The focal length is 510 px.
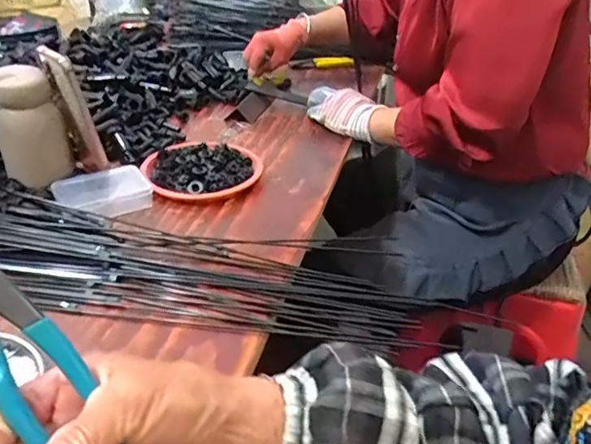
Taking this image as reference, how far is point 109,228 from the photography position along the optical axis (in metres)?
0.54

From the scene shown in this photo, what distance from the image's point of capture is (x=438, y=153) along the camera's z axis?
2.295 feet

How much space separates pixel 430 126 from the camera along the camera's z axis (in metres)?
0.66

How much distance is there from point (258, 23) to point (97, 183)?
0.74m

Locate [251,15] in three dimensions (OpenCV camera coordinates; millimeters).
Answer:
(-109, -507, 1260)

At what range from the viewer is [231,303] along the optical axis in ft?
1.57

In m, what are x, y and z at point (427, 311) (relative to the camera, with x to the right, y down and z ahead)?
(0.247, 0.167, 0.958)

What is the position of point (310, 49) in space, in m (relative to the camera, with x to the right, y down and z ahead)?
(0.032, -0.378, 1.121)

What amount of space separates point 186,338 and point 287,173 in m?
0.33

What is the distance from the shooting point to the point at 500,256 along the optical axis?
31.70 inches

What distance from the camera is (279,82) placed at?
3.430 ft

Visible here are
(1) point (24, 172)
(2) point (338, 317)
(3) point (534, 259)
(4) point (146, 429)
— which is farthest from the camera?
(3) point (534, 259)

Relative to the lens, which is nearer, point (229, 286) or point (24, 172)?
point (229, 286)

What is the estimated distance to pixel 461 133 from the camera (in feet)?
2.10

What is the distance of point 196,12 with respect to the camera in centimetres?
129.6

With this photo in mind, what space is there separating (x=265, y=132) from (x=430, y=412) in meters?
0.61

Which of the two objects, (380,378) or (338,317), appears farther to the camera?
(338,317)

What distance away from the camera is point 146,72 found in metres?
0.96

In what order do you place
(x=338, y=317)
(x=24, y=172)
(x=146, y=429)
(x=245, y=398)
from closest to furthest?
(x=146, y=429), (x=245, y=398), (x=338, y=317), (x=24, y=172)

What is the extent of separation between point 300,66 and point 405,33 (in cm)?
43.1

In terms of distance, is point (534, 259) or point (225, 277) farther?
point (534, 259)

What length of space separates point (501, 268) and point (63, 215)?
0.64 meters

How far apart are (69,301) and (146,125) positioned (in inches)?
15.96
